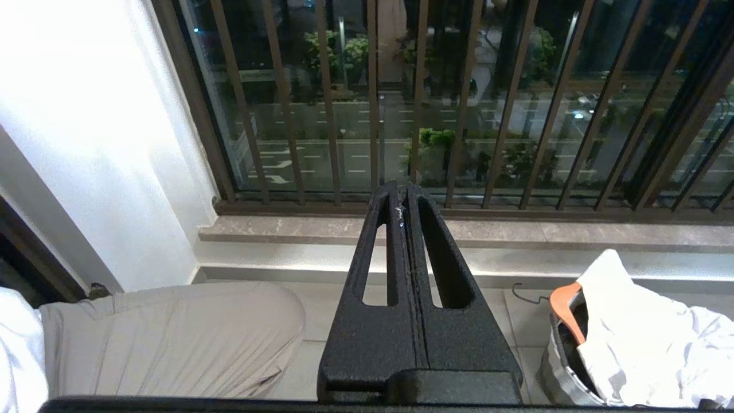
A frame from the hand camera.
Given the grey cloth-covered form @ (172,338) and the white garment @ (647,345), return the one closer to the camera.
That's the grey cloth-covered form.

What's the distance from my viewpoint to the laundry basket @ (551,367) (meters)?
0.98 m, roughly.

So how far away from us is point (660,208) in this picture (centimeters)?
125 cm, roughly.

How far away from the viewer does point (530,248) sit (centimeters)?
Maybe 124 cm.

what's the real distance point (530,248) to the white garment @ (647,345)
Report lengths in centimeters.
Estimated: 43 cm.

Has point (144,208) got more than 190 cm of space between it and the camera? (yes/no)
No

